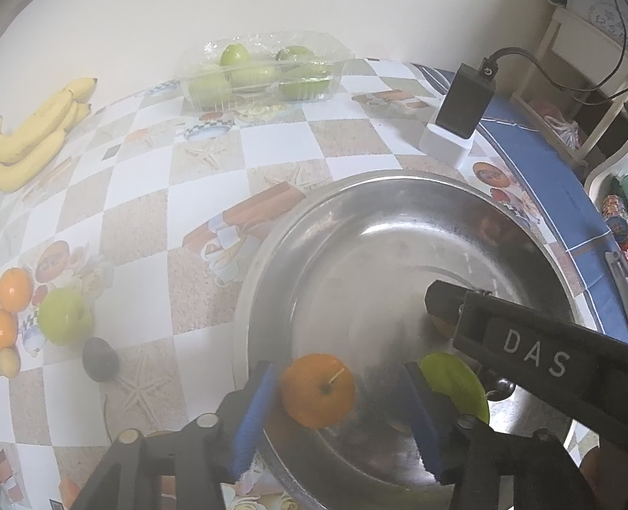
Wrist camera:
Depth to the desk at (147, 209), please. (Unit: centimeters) 19.7 cm
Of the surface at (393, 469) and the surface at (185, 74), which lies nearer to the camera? the surface at (393, 469)
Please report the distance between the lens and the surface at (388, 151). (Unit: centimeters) 24.8 cm
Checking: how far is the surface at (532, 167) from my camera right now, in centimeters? 28.0 cm
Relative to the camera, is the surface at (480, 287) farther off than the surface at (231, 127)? no
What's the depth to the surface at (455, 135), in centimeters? 23.1 cm
